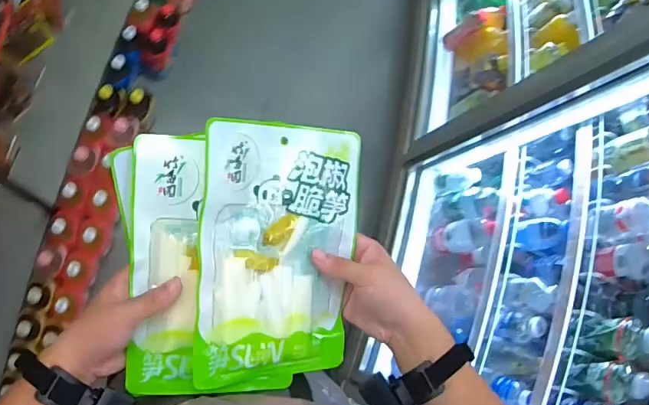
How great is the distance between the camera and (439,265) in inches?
56.89

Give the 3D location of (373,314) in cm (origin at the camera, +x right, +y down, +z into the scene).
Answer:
(5.0, 10.6, 44.5)

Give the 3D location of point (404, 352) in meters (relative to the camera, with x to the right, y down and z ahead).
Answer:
(0.085, 0.144, 0.447)

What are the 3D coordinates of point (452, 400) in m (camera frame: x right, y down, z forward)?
(0.129, 0.177, 0.401)

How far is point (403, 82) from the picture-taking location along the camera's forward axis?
1.767 meters

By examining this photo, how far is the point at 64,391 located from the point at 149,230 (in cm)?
16.1

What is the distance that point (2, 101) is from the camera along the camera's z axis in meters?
1.074

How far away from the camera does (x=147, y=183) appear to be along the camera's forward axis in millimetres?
375

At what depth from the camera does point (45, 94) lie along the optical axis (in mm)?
1146

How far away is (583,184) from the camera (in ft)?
2.963

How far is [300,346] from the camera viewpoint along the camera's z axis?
44.4 cm

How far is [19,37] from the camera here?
1052 mm

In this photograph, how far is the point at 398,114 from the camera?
1765mm
